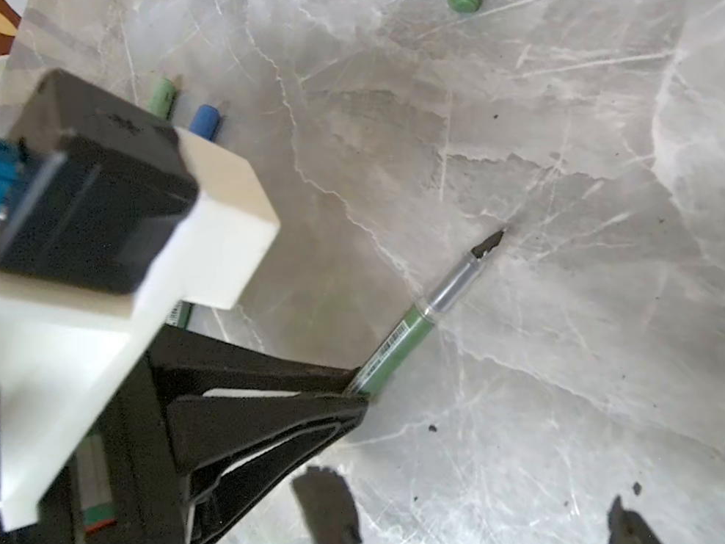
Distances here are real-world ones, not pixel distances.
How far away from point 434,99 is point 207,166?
0.147m

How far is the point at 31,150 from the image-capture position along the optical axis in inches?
4.28

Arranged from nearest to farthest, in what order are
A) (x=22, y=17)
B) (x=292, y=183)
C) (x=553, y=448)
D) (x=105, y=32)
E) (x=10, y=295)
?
(x=10, y=295), (x=553, y=448), (x=292, y=183), (x=105, y=32), (x=22, y=17)

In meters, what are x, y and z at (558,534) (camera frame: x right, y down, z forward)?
(0.070, 0.088, 0.168)

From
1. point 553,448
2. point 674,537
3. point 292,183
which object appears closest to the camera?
point 674,537

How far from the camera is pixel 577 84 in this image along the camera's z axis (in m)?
0.191

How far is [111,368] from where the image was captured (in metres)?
0.126

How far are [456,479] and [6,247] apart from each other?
15.7 centimetres

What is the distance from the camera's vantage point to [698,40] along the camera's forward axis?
161 millimetres

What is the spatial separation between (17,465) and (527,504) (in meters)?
0.149

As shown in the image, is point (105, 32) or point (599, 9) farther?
point (105, 32)

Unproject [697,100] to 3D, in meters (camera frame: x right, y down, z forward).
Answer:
(0.123, -0.060, 0.159)

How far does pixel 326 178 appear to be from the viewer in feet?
0.900

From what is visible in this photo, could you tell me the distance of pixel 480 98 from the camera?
0.221m

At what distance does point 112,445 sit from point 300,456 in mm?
69

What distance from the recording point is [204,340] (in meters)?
0.191

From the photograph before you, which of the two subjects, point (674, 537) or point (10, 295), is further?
point (674, 537)

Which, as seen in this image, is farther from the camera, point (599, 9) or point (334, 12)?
point (334, 12)

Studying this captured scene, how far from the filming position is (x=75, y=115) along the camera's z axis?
0.106 metres

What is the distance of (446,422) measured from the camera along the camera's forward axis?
204 mm

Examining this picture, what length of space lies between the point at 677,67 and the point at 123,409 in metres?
0.213

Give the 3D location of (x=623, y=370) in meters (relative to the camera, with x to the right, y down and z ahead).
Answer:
(0.093, 0.033, 0.161)

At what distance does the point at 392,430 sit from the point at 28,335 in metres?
0.136
